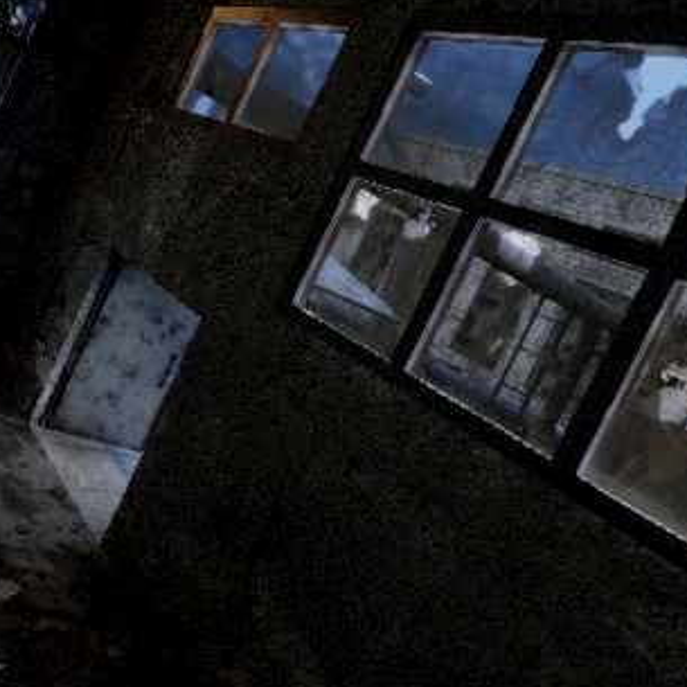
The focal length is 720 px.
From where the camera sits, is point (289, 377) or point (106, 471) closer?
point (289, 377)

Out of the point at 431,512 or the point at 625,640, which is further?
the point at 431,512

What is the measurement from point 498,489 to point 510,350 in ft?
94.7

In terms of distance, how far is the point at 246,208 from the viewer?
243 inches

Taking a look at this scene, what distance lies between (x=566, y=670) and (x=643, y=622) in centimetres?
43

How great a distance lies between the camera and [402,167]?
1310 cm

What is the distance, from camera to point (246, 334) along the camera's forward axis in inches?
224

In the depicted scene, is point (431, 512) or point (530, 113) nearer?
point (431, 512)

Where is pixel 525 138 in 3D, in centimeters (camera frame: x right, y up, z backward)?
(112, 127, -442)

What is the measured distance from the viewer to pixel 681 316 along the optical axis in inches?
1073

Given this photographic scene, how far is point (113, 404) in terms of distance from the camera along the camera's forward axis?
8.48 metres

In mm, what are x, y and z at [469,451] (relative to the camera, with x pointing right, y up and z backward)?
(687, -584, -4006)

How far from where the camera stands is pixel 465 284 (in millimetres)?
34600

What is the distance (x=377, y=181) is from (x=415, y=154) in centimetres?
3552

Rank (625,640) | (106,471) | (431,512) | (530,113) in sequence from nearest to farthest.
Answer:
1. (625,640)
2. (431,512)
3. (530,113)
4. (106,471)

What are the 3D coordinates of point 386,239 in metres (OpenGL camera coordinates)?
(2.52, 6.25, -42.78)

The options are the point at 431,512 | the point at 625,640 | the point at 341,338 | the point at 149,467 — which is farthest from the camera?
the point at 149,467

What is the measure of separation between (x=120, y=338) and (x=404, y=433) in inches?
194

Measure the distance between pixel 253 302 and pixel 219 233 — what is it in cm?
99

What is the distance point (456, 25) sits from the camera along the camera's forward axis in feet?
16.4

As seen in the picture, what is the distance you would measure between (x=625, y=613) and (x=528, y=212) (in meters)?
2.16

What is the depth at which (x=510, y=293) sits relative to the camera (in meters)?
51.7

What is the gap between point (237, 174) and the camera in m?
6.42
